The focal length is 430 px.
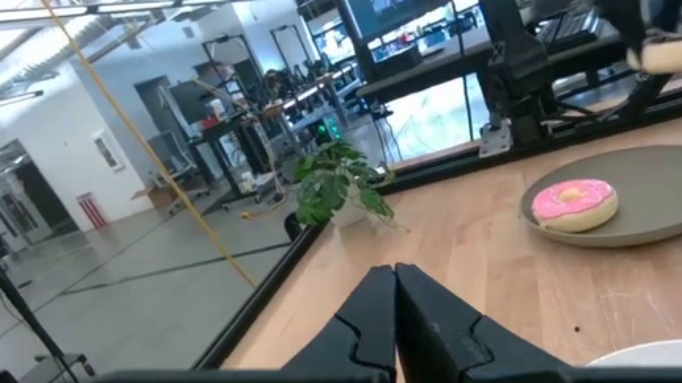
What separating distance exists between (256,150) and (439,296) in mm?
4943

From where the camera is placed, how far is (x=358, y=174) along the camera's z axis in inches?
27.88

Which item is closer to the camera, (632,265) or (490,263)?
(632,265)

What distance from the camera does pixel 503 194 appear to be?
1.996 feet

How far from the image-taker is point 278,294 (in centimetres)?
61.0

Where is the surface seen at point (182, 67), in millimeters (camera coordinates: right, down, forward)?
(-1920, -1498, 5216)

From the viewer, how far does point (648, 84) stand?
60.5 cm

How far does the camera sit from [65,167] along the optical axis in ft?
17.15

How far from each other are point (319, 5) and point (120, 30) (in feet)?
7.67

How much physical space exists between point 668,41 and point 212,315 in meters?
2.68

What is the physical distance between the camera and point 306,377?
36mm

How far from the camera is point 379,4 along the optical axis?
128.4 centimetres

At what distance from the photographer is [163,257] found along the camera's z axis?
417.6 cm

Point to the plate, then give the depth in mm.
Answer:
[572,203], 446 mm

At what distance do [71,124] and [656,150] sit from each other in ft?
19.60

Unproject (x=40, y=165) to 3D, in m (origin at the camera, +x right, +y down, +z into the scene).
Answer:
(-3.613, -0.315, 5.154)

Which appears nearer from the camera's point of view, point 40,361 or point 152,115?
point 40,361

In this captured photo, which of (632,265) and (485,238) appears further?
(485,238)
